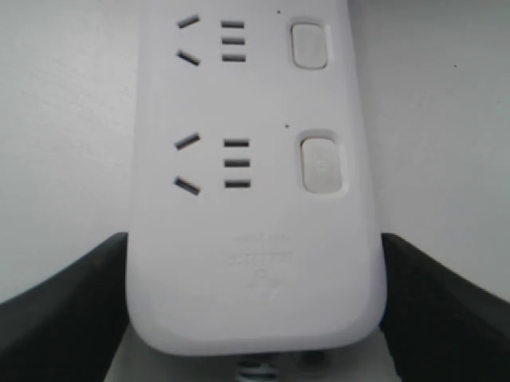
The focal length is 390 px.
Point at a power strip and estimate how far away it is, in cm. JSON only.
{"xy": [256, 255], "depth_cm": 10.2}
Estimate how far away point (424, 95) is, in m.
0.161
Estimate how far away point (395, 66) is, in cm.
16.4
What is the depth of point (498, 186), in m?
0.152
